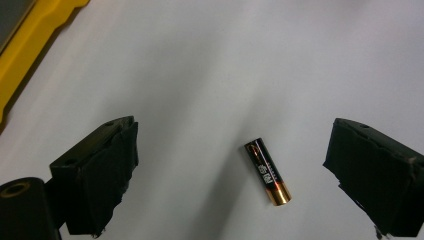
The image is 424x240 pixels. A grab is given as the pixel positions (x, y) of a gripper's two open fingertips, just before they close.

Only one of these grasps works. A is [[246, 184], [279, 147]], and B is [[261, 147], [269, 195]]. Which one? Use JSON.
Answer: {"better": "A", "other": "too_narrow"}

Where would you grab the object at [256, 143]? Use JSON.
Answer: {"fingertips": [[244, 181], [286, 160]]}

